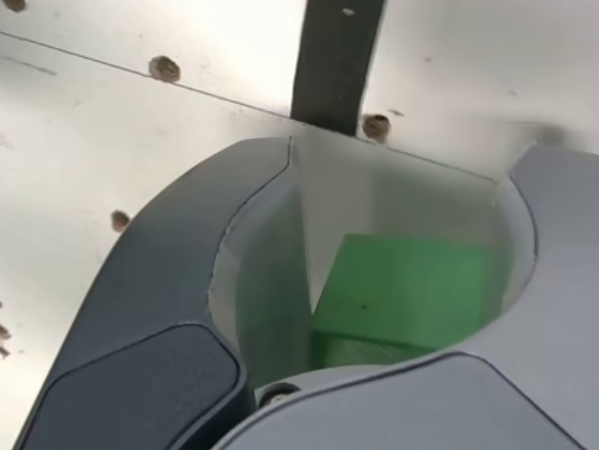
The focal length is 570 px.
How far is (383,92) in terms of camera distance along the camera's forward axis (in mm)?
153

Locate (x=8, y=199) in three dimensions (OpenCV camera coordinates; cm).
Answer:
(-11.3, -1.0, 22.0)

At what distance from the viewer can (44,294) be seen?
25.0cm

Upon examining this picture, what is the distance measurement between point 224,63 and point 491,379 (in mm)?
125

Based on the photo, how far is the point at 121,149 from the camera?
0.190 meters

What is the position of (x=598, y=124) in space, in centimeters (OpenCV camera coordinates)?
(7.5, -2.5, 14.2)

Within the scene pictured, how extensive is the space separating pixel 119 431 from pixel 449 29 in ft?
0.384

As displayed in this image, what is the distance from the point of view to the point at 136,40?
6.44 inches

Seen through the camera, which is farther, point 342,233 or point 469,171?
point 342,233

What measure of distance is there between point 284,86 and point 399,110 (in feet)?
0.108

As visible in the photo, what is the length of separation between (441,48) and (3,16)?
0.434ft

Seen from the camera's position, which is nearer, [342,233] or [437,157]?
[437,157]

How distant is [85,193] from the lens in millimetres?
207

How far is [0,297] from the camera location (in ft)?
0.855

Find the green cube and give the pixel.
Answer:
(401,290)

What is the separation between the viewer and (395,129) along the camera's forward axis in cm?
15.8

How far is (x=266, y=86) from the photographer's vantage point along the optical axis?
161 millimetres

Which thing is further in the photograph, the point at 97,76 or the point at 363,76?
the point at 97,76
